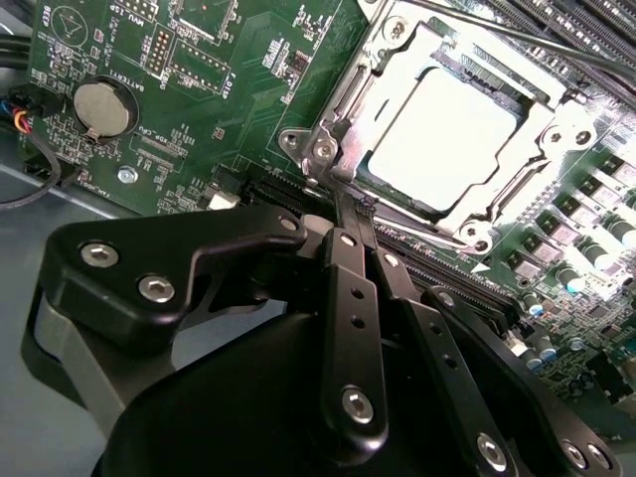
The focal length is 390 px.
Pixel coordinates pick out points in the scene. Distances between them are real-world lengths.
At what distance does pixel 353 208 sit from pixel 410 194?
0.080ft

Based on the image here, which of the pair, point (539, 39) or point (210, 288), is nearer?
point (210, 288)

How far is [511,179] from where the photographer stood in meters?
0.15

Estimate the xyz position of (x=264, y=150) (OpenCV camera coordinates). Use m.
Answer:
(-0.020, -0.034, 0.154)

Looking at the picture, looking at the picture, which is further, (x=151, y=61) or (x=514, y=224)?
(x=514, y=224)

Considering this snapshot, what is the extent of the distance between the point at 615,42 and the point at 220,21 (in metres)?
0.13

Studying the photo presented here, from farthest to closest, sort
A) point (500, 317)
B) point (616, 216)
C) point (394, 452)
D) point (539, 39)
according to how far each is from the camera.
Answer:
1. point (500, 317)
2. point (616, 216)
3. point (539, 39)
4. point (394, 452)

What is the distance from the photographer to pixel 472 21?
0.12m

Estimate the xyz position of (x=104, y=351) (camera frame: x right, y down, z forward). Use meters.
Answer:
(-0.036, 0.020, 0.066)

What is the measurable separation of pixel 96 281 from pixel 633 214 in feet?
0.64

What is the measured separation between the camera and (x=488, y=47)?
130 millimetres

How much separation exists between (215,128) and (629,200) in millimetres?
169

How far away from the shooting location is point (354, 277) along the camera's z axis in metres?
0.10

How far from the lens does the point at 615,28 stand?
0.13 metres

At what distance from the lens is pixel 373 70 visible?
132mm

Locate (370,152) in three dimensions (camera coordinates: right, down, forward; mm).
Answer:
(20, -31, 147)

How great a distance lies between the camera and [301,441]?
6.2 centimetres

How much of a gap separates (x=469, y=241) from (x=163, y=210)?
0.434ft

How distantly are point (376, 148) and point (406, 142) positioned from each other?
1.1cm

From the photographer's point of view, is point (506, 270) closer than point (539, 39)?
No

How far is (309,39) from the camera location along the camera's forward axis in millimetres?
133

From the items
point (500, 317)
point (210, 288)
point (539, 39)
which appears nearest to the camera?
point (210, 288)

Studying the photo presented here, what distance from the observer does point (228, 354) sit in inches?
2.83
